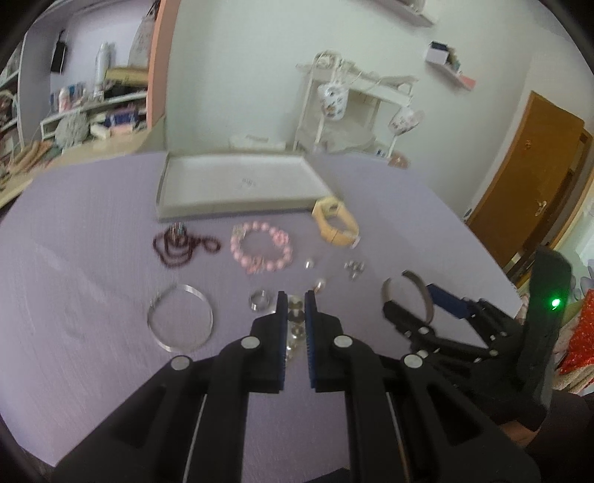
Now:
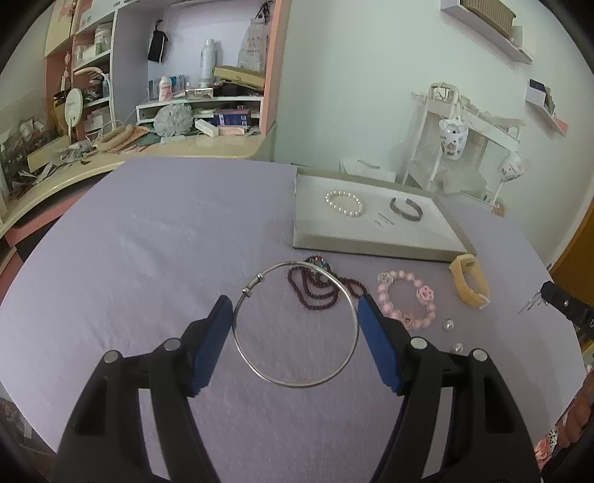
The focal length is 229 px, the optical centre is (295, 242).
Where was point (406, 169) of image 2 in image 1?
[295, 137]
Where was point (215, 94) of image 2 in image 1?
[106, 97]
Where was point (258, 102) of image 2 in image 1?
[144, 98]
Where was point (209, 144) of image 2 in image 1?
[102, 146]
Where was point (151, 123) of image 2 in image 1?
[53, 137]
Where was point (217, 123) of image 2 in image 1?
[109, 125]
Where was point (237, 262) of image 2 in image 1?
[115, 241]
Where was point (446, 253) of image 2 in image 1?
[309, 201]
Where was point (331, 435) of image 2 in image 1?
hidden
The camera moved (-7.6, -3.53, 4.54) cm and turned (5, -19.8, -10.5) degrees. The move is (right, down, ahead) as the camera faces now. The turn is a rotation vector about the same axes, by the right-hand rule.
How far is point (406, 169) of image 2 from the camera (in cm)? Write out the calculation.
In image 1: (295, 137)
Lens distortion: too large to triangulate
Estimated depth ≈ 85.2 cm
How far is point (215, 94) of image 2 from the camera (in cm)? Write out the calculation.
In image 1: (106, 97)
Lens distortion: too large to triangulate
Estimated depth ≈ 56.5 cm
